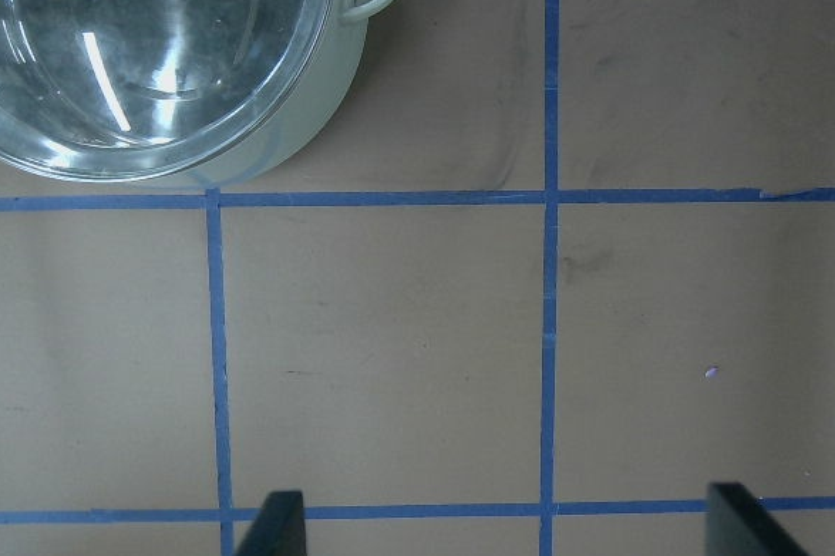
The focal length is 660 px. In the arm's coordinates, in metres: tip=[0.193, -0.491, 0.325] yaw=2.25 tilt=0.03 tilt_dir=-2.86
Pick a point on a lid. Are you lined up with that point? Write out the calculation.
Lid: at (133, 78)
Spot straight below the gripper: (463, 309)
Error right in the image: about -0.195 m
Error up in the image: about 0.153 m
Image right, in the arm's axes = (cos(yaw), sin(yaw)) = (cos(2.25), sin(2.25)) = (-0.628, 0.778)
Image up, in the arm's axes = (-sin(yaw), cos(yaw)) = (-0.778, -0.628)
Move = error right * image right + error up * image up = -0.195 * (-0.628, 0.778) + 0.153 * (-0.778, -0.628) = (0.003, -0.248) m
New position = tip + move = (0.193, -0.491) + (0.003, -0.248) = (0.196, -0.739) m
Distance to move = sqrt(0.003^2 + (-0.248)^2) = 0.248 m
Lined up (within 0.02 m)? 0.248 >= 0.02, so no
